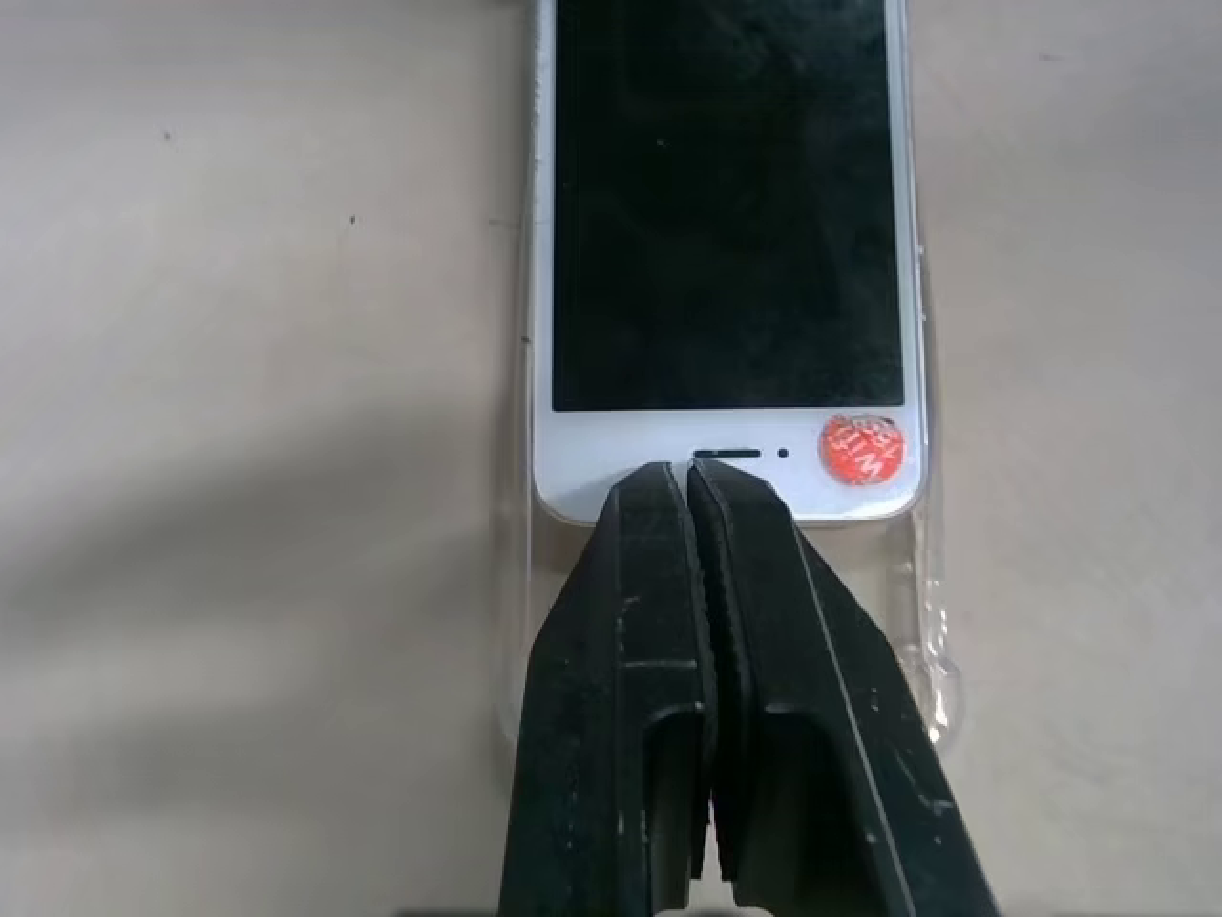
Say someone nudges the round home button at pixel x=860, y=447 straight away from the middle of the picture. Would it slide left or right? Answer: right
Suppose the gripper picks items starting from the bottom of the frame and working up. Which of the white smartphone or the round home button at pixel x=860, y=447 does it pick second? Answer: the white smartphone
